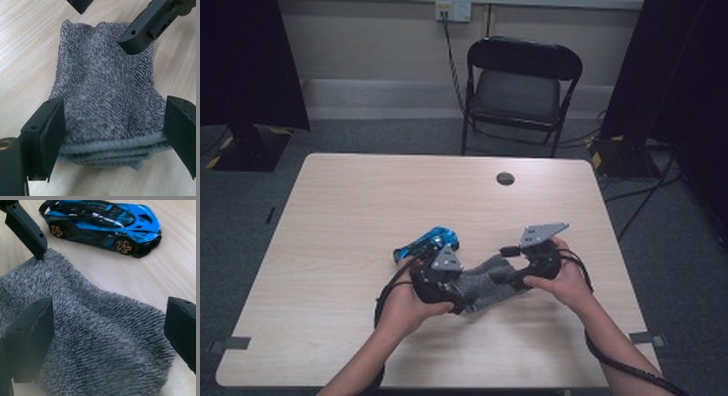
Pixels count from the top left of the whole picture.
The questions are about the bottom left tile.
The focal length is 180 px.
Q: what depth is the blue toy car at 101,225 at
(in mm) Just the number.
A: 201
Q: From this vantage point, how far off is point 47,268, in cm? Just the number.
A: 12.8
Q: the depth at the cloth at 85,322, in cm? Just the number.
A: 10.2
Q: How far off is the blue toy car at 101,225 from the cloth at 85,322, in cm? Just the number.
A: 13.9
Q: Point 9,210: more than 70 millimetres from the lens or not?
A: Yes.
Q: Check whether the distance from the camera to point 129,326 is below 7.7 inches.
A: Yes.
